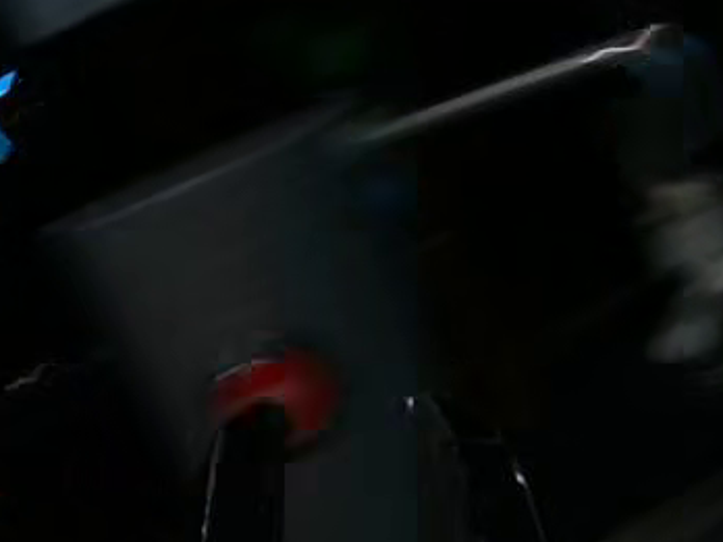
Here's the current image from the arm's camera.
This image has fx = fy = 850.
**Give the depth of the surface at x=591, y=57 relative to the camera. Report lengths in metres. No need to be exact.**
Maybe 0.27 m.

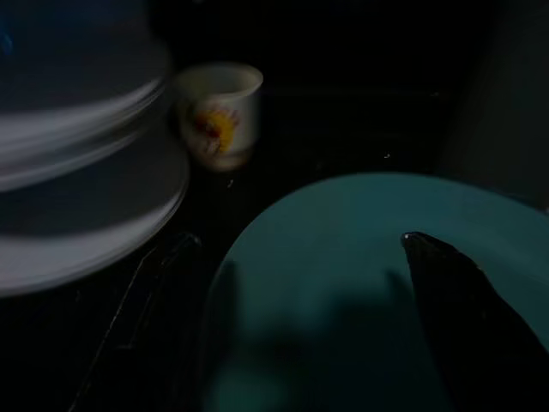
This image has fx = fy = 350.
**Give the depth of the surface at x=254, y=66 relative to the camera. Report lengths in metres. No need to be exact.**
Maybe 0.39 m.

